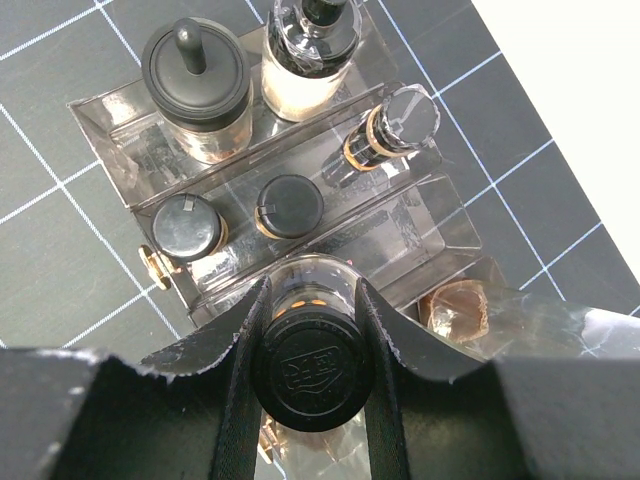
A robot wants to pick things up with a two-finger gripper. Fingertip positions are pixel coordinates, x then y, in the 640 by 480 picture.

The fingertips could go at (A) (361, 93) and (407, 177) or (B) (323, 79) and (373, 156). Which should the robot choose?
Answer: A

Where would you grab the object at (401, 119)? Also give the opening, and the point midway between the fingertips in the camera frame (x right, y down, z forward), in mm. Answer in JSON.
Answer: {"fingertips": [[370, 91], [419, 165]], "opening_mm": 64, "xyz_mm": [53, -80, 283]}

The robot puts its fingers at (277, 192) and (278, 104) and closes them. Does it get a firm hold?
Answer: No

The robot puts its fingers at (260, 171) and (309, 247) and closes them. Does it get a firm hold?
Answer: Yes

